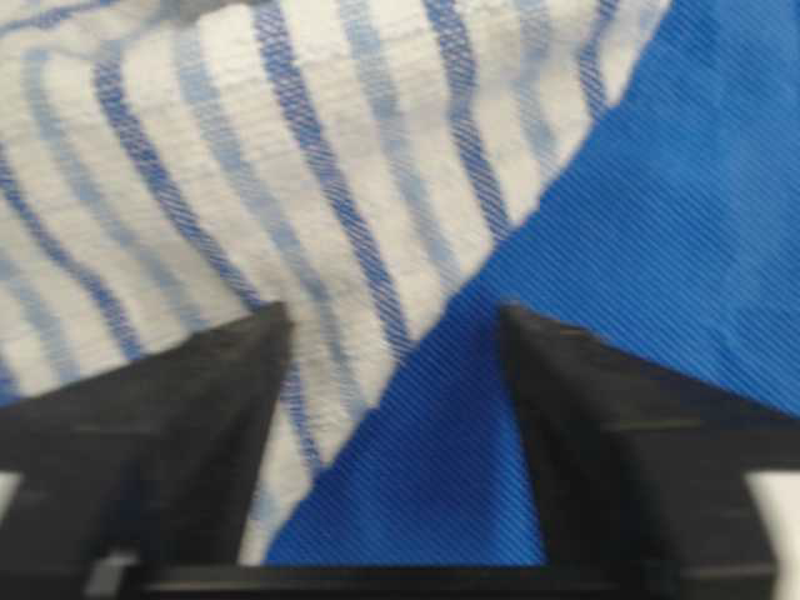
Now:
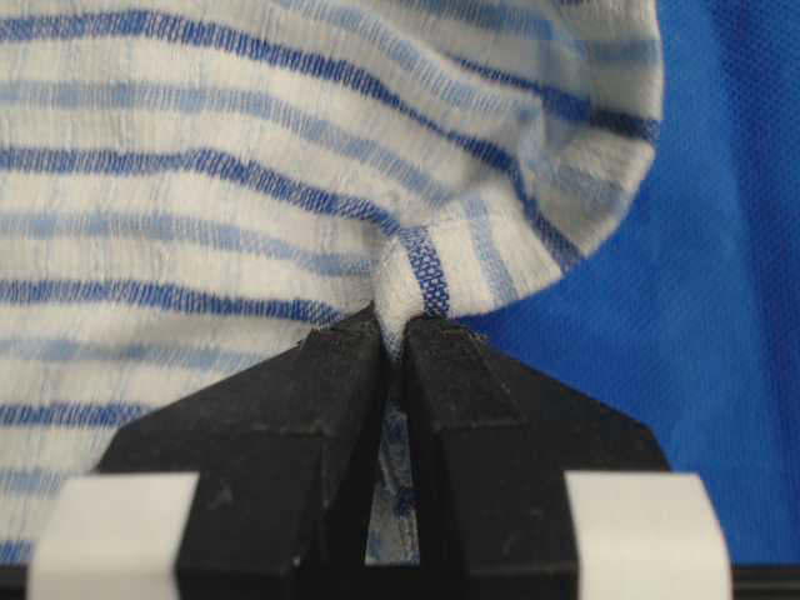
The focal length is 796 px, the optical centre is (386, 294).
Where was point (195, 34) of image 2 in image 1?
out of view
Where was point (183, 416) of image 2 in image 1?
on the gripper
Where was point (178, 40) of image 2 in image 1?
out of view
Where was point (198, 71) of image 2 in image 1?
out of view
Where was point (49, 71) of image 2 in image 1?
out of view
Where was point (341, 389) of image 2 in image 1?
on the gripper
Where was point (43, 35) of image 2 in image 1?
out of view
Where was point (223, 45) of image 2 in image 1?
out of view
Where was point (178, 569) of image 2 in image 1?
on the gripper
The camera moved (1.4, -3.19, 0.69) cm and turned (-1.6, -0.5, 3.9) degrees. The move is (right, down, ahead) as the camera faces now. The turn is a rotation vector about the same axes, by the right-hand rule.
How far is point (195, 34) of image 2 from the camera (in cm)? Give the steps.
Match in image 1: out of view, so can't triangulate
Estimated depth ≈ 15.4 cm
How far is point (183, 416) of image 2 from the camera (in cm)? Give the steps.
Match in image 1: it moves with the camera, so can't triangulate
Estimated depth ≈ 9.6 cm
